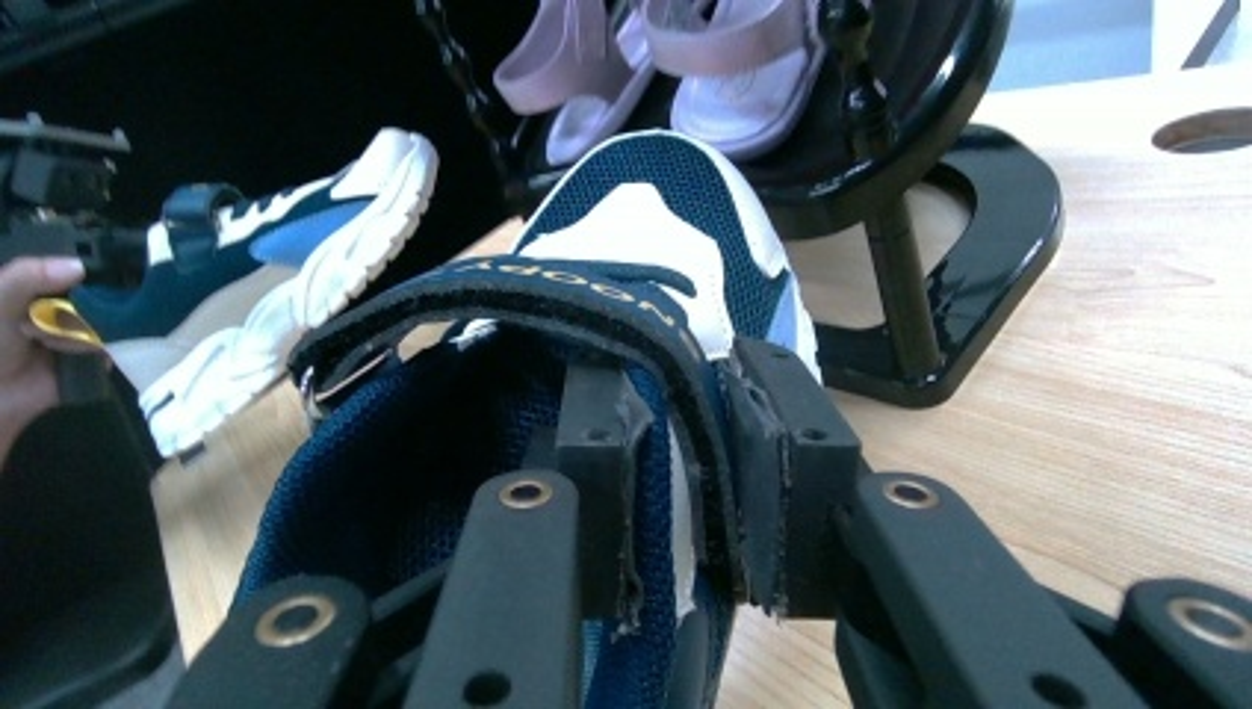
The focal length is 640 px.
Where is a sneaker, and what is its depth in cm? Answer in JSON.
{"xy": [264, 264], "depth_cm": 32.9}
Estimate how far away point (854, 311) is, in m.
0.32
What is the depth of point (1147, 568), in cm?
17.8
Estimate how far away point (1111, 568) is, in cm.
18.1
